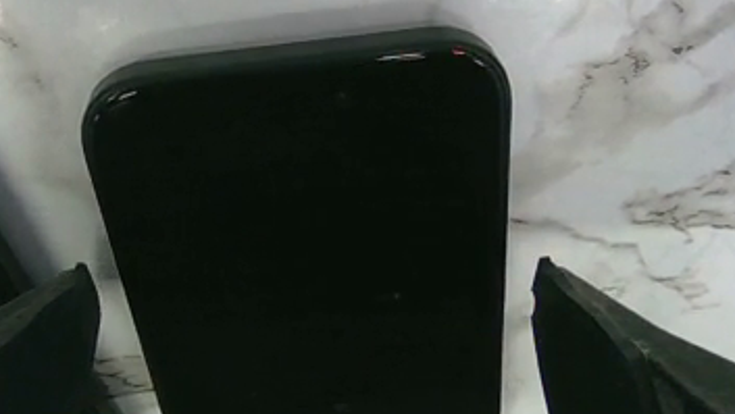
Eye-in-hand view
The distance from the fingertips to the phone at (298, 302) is 1.0 centimetres.
